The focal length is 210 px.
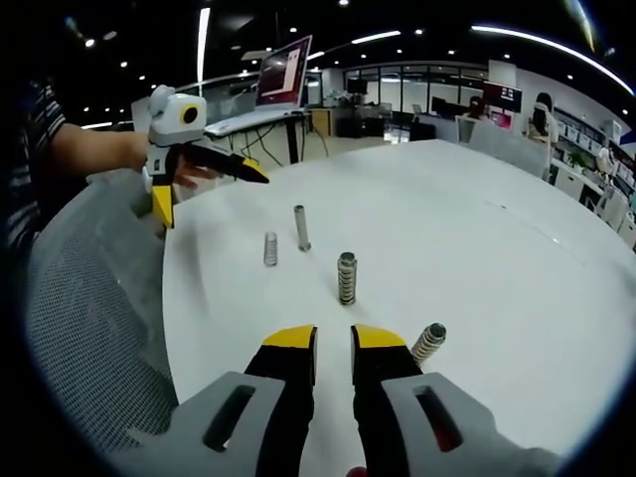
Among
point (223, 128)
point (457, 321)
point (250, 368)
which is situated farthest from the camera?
point (223, 128)

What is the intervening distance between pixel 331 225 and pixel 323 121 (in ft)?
16.035

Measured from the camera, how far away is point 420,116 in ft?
12.164

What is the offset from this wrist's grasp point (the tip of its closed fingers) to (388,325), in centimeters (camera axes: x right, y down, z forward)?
(5.1, 1.8, 4.5)

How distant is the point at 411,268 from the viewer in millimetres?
225

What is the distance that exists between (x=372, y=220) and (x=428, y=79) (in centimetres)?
559.6

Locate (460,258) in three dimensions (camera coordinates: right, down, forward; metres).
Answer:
(0.172, 0.029, 0.230)

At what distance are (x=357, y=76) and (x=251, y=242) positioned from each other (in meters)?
6.291

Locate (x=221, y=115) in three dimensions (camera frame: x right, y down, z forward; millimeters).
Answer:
(-2587, -2956, 4097)

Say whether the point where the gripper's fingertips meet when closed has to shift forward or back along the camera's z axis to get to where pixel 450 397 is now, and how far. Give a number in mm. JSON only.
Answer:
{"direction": "back", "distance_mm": 84}

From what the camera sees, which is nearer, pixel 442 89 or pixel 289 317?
pixel 289 317

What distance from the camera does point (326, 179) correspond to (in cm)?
46.2

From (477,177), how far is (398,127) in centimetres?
484.0

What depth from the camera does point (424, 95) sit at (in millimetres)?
3890

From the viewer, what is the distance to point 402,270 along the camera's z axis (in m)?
0.224

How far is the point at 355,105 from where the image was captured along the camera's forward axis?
422.2 centimetres

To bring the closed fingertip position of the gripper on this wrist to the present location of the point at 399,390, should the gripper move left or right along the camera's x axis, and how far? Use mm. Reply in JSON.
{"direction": "right", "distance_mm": 19}

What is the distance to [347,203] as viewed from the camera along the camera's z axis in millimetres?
361

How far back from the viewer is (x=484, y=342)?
0.135 m

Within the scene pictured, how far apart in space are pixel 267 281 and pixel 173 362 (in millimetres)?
140

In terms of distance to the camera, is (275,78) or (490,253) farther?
(275,78)

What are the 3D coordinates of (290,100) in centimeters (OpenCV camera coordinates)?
(-10.7, -40.4, 53.1)

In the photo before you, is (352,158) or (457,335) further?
(352,158)

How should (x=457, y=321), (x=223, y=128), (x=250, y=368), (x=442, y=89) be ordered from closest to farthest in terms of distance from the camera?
(x=250, y=368) < (x=457, y=321) < (x=223, y=128) < (x=442, y=89)

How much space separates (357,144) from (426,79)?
271.7 cm

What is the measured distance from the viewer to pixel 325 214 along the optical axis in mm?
336

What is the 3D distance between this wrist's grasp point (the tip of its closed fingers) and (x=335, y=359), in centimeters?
4.4
